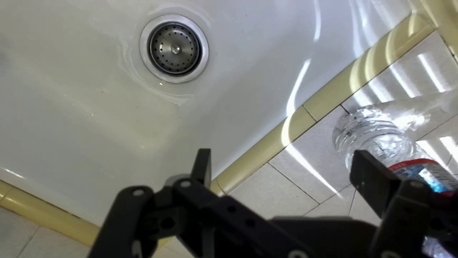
Operator: width of the drain at pixel (x=174, y=45)? Tell me briefly.
Robot: Around 11 centimeters across.
Operator: Estimate the camera's range to the drain at pixel (x=174, y=45). Tell me briefly.
Robot: 44 centimeters or so.
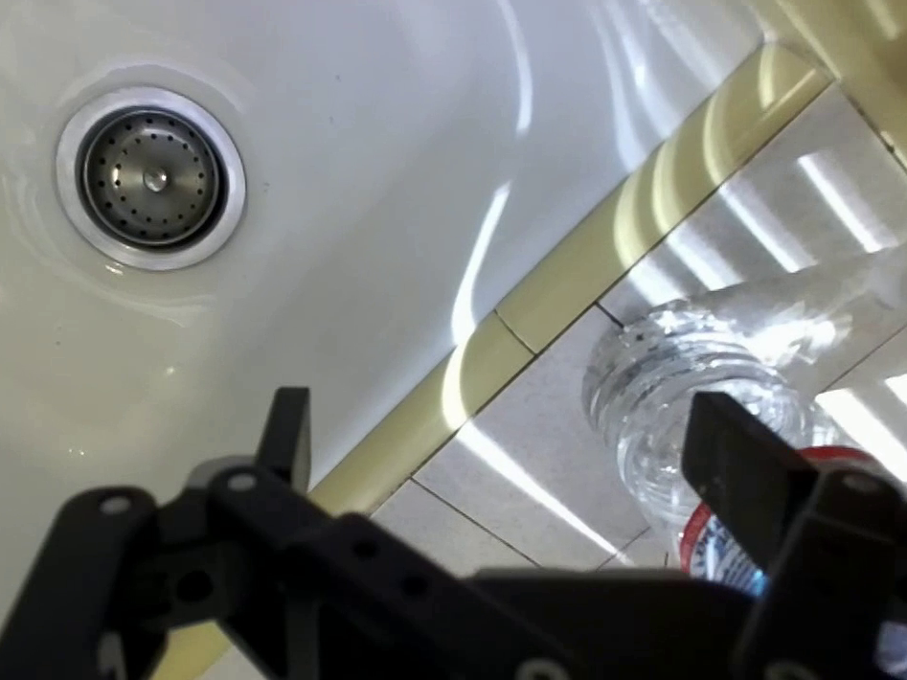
Operator: Estimate the camera's range to the drain at pixel (x=151, y=185). Tell me briefly.
Robot: 43 centimeters or so.
